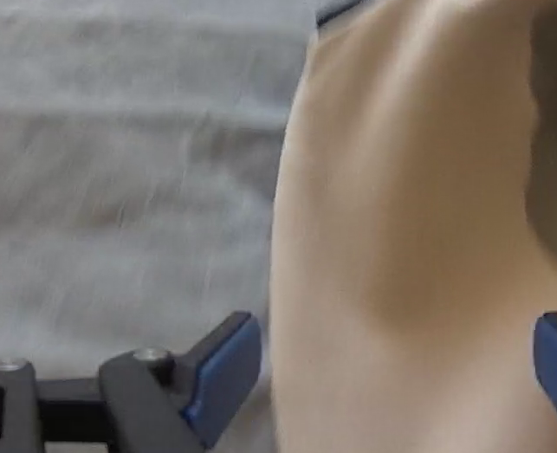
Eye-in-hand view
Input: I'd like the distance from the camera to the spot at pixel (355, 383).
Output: 19.5cm
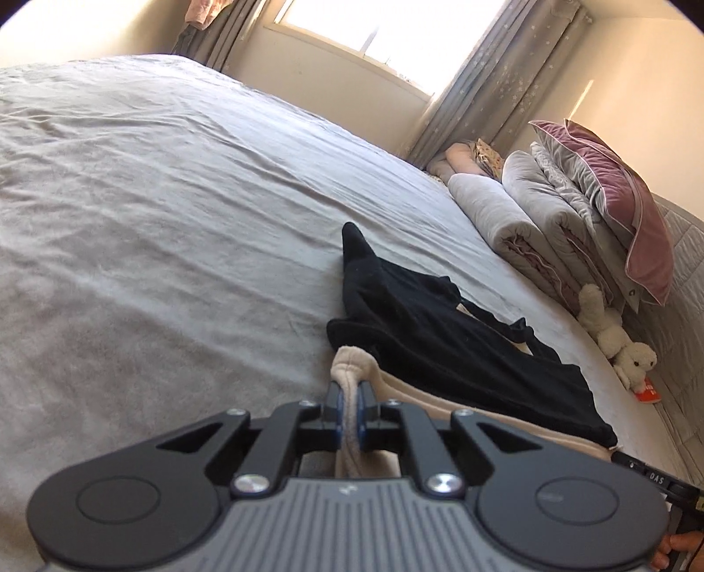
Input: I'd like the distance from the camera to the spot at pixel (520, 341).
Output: 36.9cm
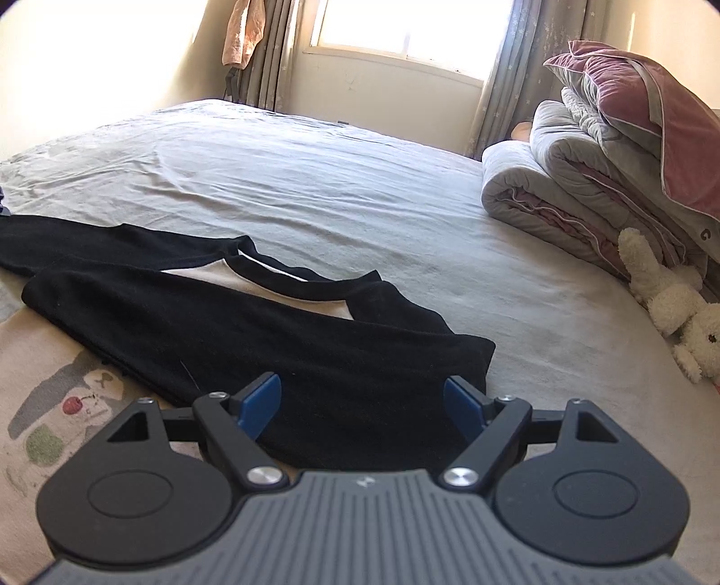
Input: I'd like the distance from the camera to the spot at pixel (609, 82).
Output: 35.6cm
